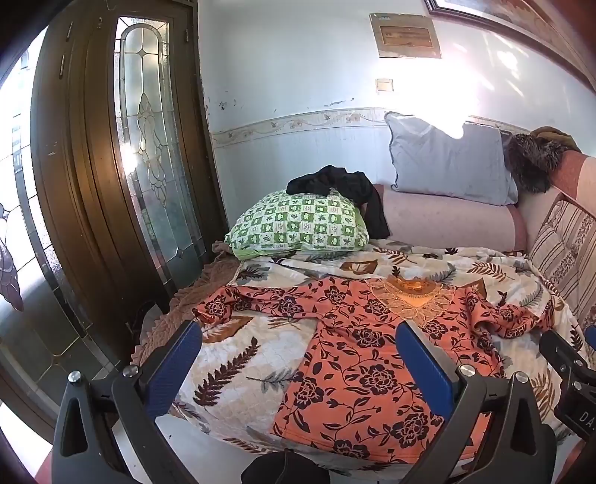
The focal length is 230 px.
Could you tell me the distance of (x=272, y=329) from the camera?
0.550m

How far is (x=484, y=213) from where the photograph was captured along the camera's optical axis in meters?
0.708

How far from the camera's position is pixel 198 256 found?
4.036ft

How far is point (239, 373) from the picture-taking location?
0.443 metres

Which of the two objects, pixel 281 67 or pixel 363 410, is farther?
pixel 281 67

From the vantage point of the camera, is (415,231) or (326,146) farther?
(326,146)

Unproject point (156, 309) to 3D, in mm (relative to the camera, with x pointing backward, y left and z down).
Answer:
(-909, 661, 253)

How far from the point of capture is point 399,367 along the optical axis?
0.398 meters

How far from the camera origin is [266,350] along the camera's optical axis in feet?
1.629

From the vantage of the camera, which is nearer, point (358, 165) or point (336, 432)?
point (336, 432)

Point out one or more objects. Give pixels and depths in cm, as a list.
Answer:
- leaf-print bedcover (238, 357): 47.9 cm

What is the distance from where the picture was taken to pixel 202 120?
42.64 inches

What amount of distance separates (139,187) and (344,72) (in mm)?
1111

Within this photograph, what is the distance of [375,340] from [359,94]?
105.5cm

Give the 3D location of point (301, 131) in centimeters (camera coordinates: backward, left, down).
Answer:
(-106.7, -2.0, -64.7)

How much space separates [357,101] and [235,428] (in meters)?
1.298

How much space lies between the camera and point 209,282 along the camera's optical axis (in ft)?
2.540

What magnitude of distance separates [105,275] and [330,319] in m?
0.874
